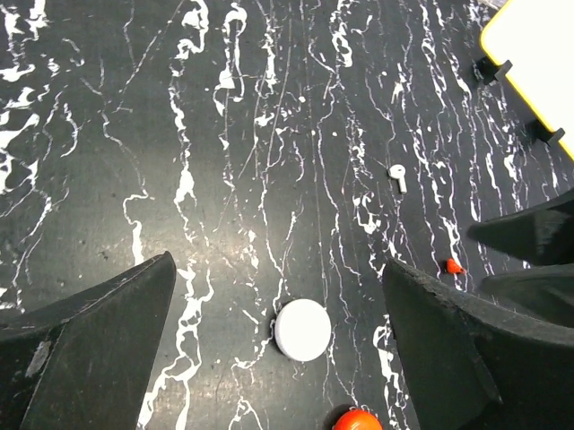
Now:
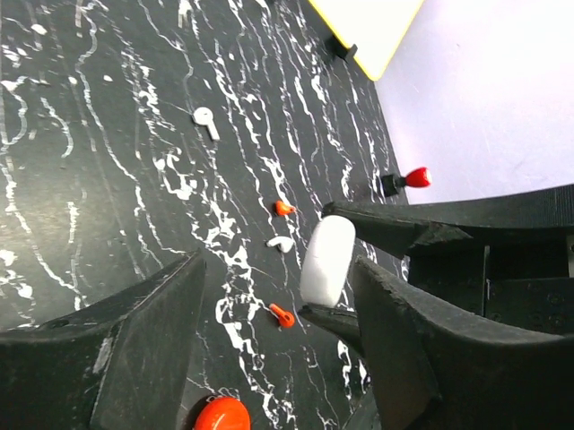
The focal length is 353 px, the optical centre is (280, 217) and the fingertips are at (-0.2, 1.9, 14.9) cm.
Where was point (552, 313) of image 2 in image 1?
out of view
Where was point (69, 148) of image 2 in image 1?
[301, 176]
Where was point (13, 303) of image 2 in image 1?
[247, 267]
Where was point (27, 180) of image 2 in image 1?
[273, 191]
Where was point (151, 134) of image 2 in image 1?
[355, 178]
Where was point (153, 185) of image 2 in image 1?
[348, 216]
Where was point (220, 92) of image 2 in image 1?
[414, 156]
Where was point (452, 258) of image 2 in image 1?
out of view
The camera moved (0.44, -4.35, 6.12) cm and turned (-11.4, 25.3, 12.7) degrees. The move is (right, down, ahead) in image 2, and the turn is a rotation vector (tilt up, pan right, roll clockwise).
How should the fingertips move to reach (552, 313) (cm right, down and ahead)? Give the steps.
In image 1: out of view, so can't triangulate
Depth by eye ≈ 15.7 cm
Right of the camera ≈ 12.3 cm
Down from the camera ≈ 4.3 cm
From the fingertips = (right, down, depth) − fingertips = (12.3, 4.3, 15.7) − (-0.2, 1.9, 14.9) = (12.5, 2.4, 0.8) cm
Between the fingers? no
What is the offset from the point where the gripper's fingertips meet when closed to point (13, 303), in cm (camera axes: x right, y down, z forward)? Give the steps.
In image 1: (247, 267)
Lens distortion: small
With the camera's turn undone = (247, 267) rotated by (11.4, -25.3, -12.7) degrees = (79, 224)
Disparity in y = 224 − 303 = -79 px
Pixels from centre = 224 − 217 = 7 px
Depth = (focal length × move down − pixels from centre × move ahead) / disparity = (353 × (-4.35) − 7 × 6.12) / (-79) = (-1535.55 − 42.84) / (-79) = -1578.39 / (-79) = 20.0 cm
Right of the camera ≈ -15.4 cm
Down from the camera ≈ 4.9 cm
From the fingertips = (right, down, depth) − fingertips = (-15.4, 4.9, 20.0) − (-0.2, 1.9, 14.9) = (-15.2, 3.0, 5.1) cm
Between the fingers? no
